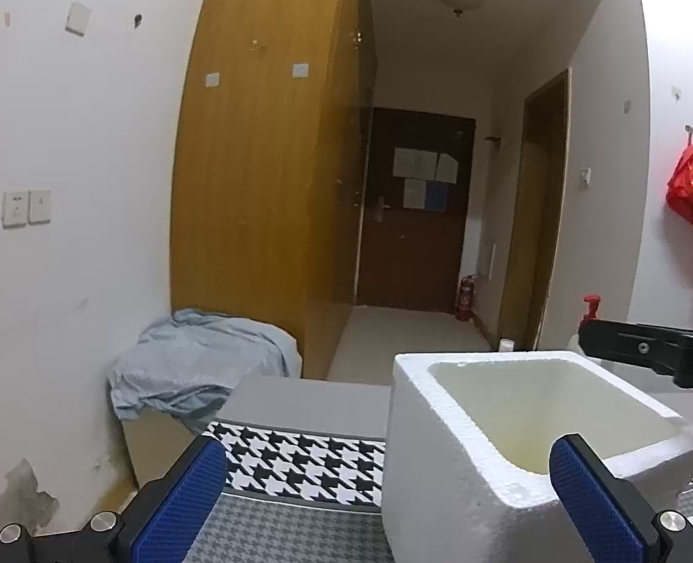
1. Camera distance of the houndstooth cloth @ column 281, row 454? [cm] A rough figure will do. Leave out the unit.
41
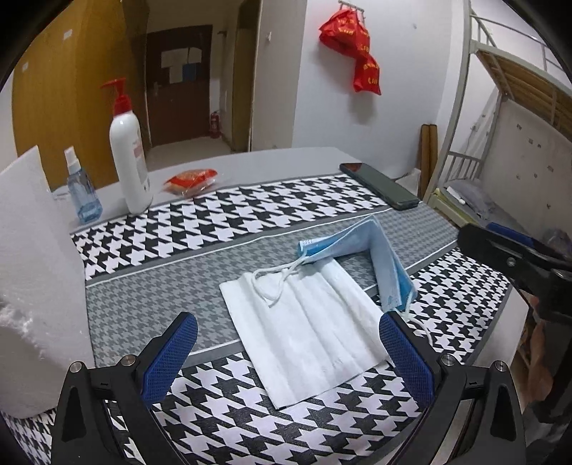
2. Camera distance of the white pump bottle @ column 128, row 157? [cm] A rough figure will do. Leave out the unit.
21
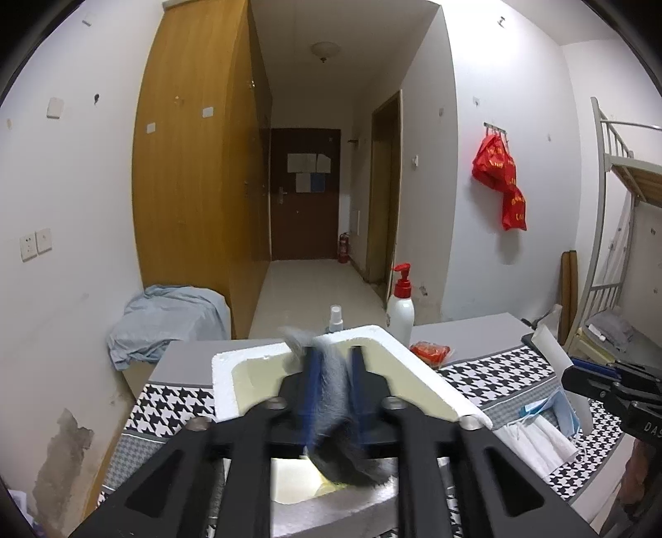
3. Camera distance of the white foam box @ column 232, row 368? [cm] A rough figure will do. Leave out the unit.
20
